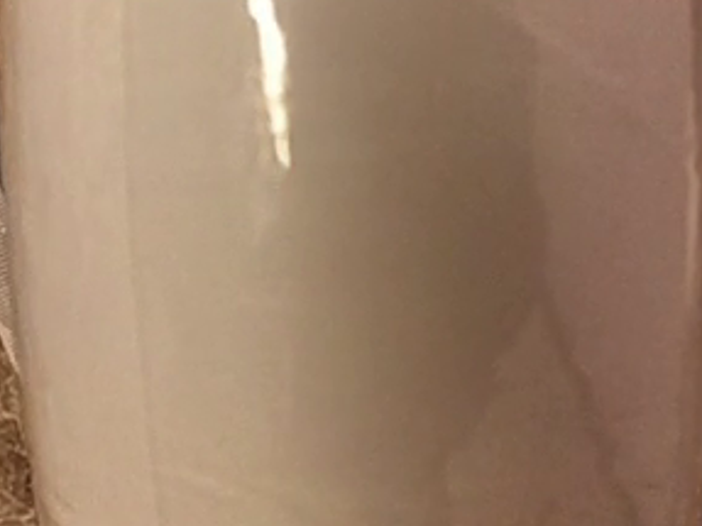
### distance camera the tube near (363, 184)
approximately 2.1 inches

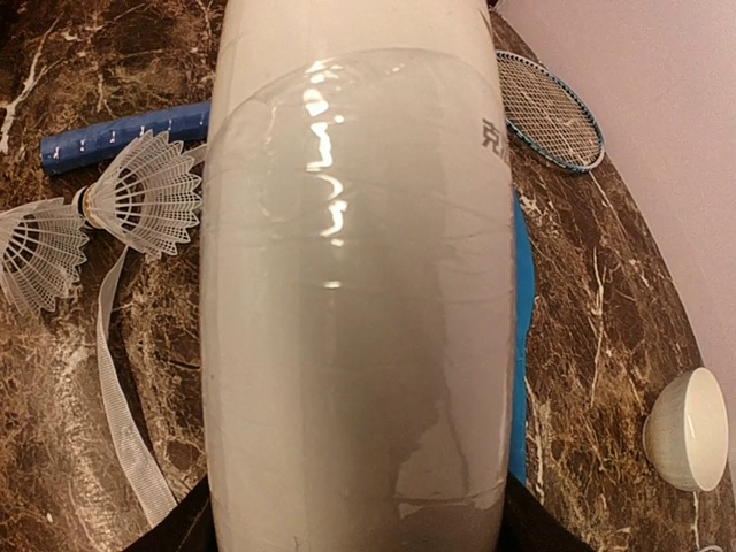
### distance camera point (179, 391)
approximately 7.5 inches

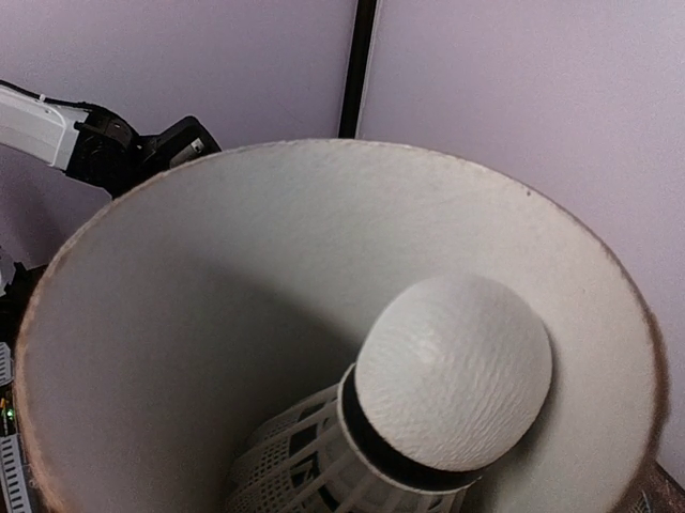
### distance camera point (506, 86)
approximately 20.6 inches

